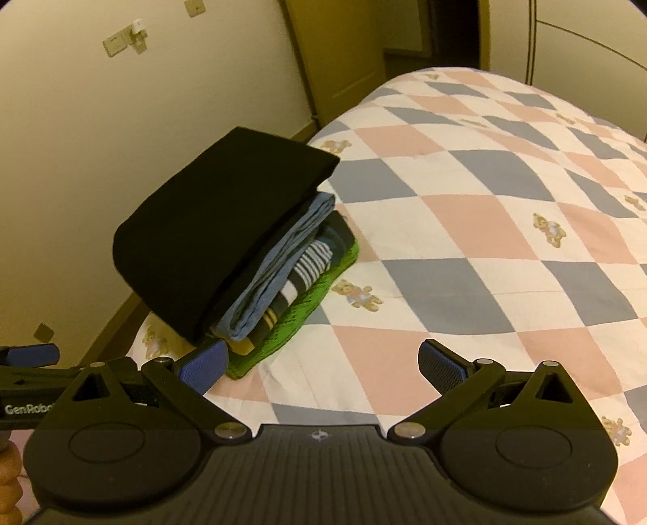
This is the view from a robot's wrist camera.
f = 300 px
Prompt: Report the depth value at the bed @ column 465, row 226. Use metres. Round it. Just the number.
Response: 0.46

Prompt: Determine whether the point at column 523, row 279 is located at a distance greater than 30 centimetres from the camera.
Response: yes

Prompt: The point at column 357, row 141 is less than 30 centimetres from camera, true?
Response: no

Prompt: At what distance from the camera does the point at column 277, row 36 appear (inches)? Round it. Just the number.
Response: 50

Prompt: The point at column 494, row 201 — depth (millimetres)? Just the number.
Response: 460

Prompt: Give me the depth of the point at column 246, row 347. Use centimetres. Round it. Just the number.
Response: 36

